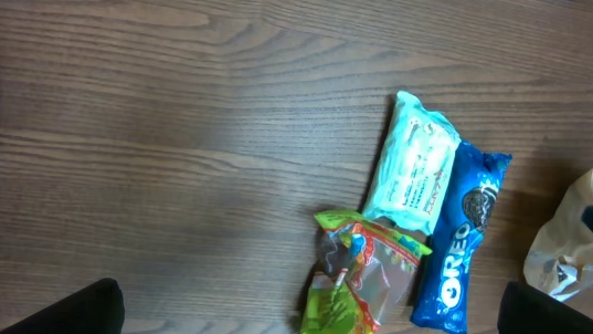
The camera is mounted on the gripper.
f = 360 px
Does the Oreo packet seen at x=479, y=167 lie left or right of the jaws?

right

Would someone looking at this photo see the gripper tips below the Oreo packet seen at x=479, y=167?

yes

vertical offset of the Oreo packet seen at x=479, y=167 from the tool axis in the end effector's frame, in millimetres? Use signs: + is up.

-74

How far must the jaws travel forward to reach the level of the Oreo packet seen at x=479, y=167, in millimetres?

241

